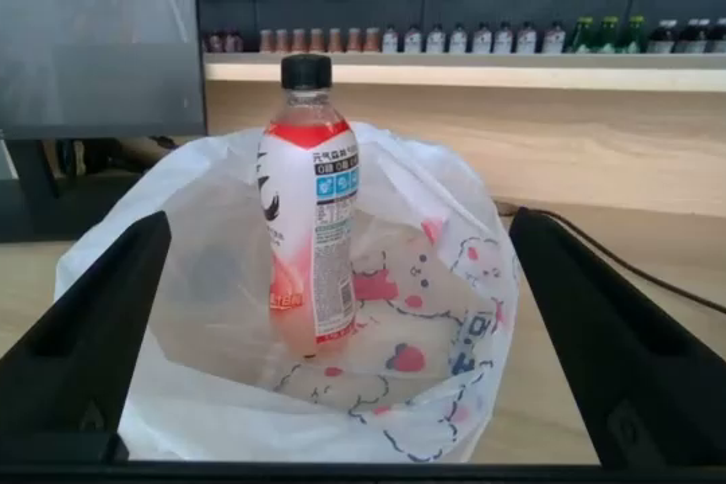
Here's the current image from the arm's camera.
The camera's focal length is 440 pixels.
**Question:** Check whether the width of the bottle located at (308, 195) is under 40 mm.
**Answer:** no

